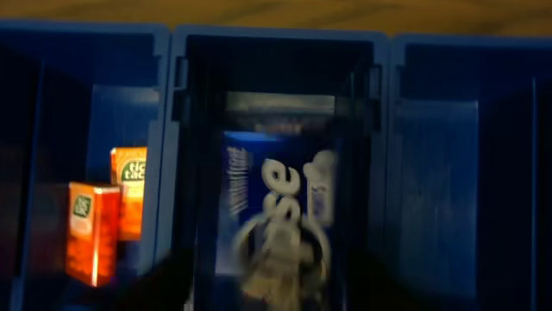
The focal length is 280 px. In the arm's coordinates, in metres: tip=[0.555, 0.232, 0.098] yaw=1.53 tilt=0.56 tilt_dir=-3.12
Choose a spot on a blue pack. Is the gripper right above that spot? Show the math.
Blue pack: at (267, 230)
Going straight down, the gripper lands at: (280, 214)
Error right in the image: about -0.008 m
Error up in the image: about -0.010 m
Image right, in the arm's axes = (cos(yaw), sin(yaw)) = (cos(1.53), sin(1.53)) = (0.041, 0.999)
Image up, in the arm's axes = (-sin(yaw), cos(yaw)) = (-0.999, 0.041)
Move = error right * image right + error up * image up = -0.008 * (0.041, 0.999) + (-0.010) * (-0.999, 0.041) = (0.010, -0.008) m
Target = tip + move = (0.555, 0.232) + (0.010, -0.008) = (0.565, 0.224) m
Distance to move = sqrt(0.010^2 + (-0.008)^2) = 0.013 m
Lined up (within 0.02 m)? 0.013 < 0.02, so yes
